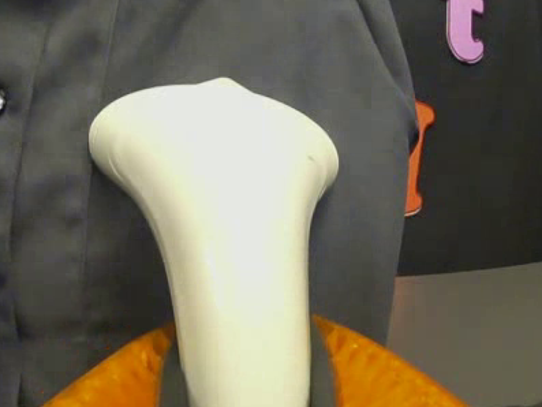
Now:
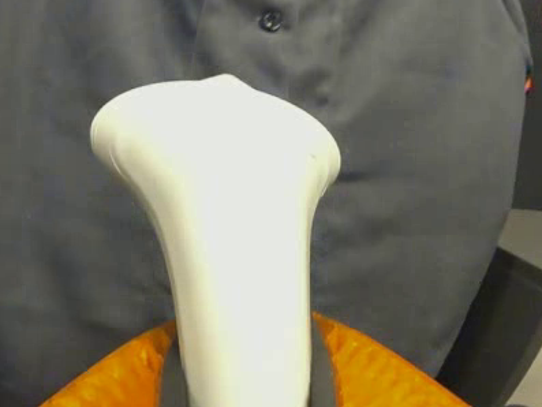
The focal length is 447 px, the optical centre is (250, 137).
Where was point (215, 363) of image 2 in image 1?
on the gripper
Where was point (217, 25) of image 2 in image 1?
out of view
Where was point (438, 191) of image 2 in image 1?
hidden
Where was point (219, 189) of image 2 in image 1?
moved
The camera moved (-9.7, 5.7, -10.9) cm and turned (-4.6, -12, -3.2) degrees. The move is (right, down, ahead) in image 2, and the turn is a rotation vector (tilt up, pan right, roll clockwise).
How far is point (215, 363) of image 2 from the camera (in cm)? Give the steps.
Same point in image 1: it moves with the camera, so can't triangulate
Depth by eye ≈ 10.0 cm
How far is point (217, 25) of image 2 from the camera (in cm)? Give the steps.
Same point in image 1: out of view, so can't triangulate
Depth by eye ≈ 31.2 cm
